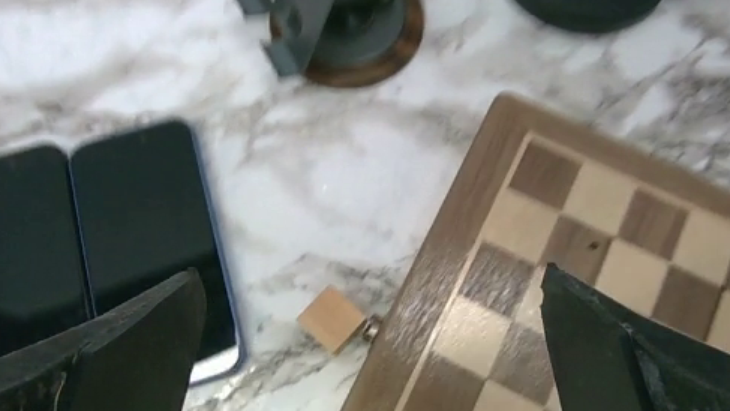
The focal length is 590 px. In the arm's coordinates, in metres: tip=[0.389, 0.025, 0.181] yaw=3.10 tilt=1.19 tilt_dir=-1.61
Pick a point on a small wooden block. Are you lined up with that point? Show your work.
Small wooden block: at (333, 320)
Where the gripper would land if lowered vertically: (385, 343)
Offset right in the image ~ -0.025 m
Offset up in the image ~ 0.011 m
Image right, in the arm's axes = (cos(yaw), sin(yaw)) = (cos(3.10), sin(3.10)) = (-0.999, 0.042)
Image up, in the arm's axes = (-sin(yaw), cos(yaw)) = (-0.042, -0.999)
Move = offset right * image right + offset up * image up = -0.025 * (-0.999, 0.042) + 0.011 * (-0.042, -0.999) = (0.025, -0.012) m
New position = tip + move = (0.389, 0.025) + (0.025, -0.012) = (0.414, 0.013) m
Distance to move = sqrt(0.025**2 + (-0.012)**2) = 0.028 m
Lined up (within 0.02 m)? 0.028 >= 0.02, so no
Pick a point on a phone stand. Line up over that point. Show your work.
Phone stand: at (347, 18)
Where the gripper would land if lowered vertically: (385, 343)
Offset right in the image ~ -0.022 m
Offset up in the image ~ 0.185 m
Image right, in the arm's axes = (cos(yaw), sin(yaw)) = (cos(3.10), sin(3.10)) = (-0.999, 0.042)
Image up, in the arm's axes = (-sin(yaw), cos(yaw)) = (-0.042, -0.999)
Move = offset right * image right + offset up * image up = -0.022 * (-0.999, 0.042) + 0.185 * (-0.042, -0.999) = (0.014, -0.186) m
New position = tip + move = (0.389, 0.025) + (0.014, -0.186) = (0.403, -0.161) m
Distance to move = sqrt(0.014**2 + (-0.186)**2) = 0.187 m
Lined up to begin with (within 0.02 m)? 0.187 >= 0.02, so no
